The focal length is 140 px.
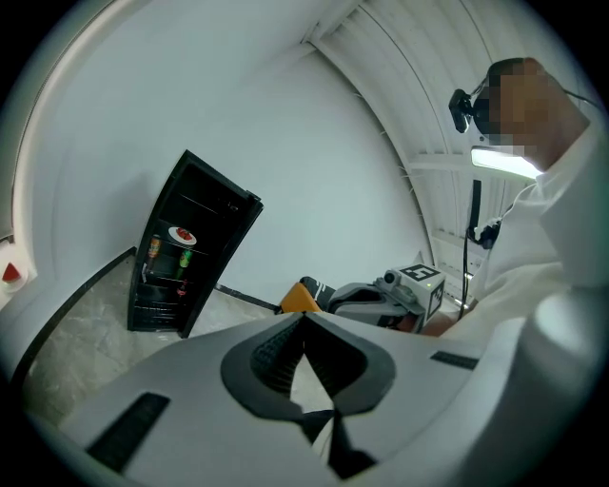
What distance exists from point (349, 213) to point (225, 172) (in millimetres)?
1369

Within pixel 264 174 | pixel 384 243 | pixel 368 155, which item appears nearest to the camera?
pixel 264 174

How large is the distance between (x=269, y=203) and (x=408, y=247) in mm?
2612

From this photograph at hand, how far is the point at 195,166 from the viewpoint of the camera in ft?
1.379

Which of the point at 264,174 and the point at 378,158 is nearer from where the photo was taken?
the point at 264,174

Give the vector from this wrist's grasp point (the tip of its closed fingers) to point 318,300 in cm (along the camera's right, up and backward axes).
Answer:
(17.0, -66.1, -162.3)

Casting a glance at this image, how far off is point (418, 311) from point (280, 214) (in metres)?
1.335

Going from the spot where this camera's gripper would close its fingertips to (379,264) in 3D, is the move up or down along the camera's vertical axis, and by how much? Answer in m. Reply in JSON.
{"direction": "down", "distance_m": 0.300}

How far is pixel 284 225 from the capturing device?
142.2 cm

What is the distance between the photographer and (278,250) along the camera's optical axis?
4.872 feet

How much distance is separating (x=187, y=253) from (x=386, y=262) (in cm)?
262.5

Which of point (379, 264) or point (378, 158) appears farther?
point (379, 264)

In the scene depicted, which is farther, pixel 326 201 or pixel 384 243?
pixel 384 243

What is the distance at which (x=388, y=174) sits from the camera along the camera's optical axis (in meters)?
1.689

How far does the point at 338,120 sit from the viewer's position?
1.226 meters

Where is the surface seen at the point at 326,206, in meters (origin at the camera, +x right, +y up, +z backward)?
(0.246, 0.400, -1.522)

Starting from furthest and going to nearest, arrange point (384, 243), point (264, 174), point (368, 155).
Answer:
point (384, 243) > point (368, 155) > point (264, 174)

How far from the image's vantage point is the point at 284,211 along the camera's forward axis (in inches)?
54.01

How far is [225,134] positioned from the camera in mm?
933

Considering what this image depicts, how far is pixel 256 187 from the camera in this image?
1.201 metres

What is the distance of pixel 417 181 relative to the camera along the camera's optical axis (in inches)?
72.41

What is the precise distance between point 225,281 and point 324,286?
119.2cm

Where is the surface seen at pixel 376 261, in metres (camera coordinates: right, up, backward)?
(1.147, -0.280, -2.135)

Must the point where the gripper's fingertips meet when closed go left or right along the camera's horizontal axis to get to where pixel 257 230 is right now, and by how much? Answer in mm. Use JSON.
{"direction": "left", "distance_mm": 457}

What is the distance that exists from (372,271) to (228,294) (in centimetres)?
209.3

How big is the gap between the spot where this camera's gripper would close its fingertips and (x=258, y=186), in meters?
1.298

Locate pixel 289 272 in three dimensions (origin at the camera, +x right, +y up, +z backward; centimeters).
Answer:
(-16.6, -33.4, -162.5)
